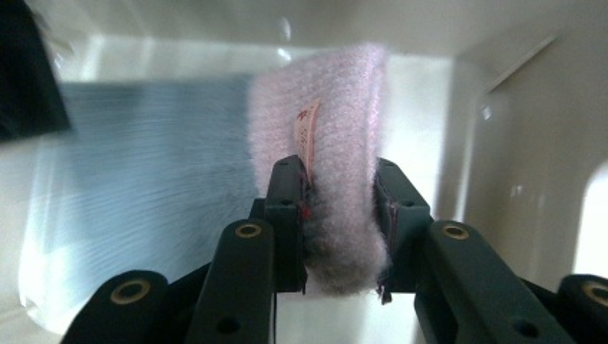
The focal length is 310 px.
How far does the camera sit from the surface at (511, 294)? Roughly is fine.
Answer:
Roughly 5 cm from the viewpoint.
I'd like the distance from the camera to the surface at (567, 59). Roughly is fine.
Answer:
The surface at (567, 59) sits about 11 cm away.
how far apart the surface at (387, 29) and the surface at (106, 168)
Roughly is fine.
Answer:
The distance is about 16 cm.
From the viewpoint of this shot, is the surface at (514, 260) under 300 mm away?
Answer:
yep
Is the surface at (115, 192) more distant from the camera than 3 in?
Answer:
yep
